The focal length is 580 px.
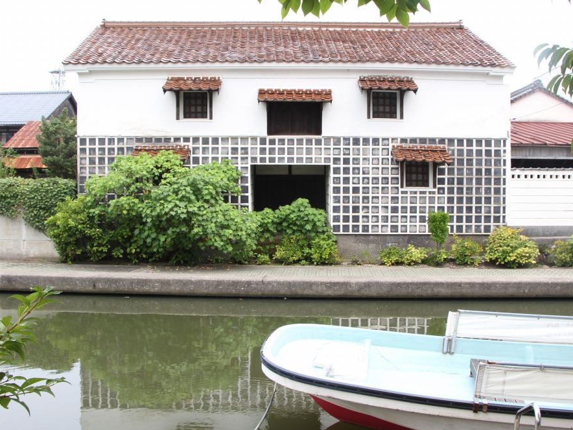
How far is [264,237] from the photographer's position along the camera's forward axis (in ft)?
46.6

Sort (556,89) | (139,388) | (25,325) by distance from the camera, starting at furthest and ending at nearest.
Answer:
(139,388) → (25,325) → (556,89)

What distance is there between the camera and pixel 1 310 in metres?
10.6

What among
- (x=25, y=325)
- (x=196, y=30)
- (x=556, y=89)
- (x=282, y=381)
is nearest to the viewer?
(x=556, y=89)

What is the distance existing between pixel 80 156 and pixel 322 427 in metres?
11.0

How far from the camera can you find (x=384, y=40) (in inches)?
630

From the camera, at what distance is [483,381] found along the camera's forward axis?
5.07 m

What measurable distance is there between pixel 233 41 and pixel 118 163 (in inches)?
192

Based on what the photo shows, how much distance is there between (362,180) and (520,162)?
6690 millimetres

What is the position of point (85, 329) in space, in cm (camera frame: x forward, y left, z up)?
(951, 327, -186)

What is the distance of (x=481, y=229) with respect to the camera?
14883 mm

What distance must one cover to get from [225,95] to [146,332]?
7149 millimetres

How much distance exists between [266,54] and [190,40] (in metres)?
2.60

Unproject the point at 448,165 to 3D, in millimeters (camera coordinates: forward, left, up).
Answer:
(14762, -4143, 1264)

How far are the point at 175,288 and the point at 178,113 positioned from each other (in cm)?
497

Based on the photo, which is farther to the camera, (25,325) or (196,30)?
(196,30)

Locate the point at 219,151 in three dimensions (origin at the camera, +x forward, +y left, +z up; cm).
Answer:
(1469, 170, 162)

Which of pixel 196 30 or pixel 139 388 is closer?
pixel 139 388

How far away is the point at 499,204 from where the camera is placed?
1487 cm

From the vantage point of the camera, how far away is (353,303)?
11507 millimetres

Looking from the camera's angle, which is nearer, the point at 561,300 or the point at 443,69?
the point at 561,300

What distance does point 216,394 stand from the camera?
6767mm

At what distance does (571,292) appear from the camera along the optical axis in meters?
11.7
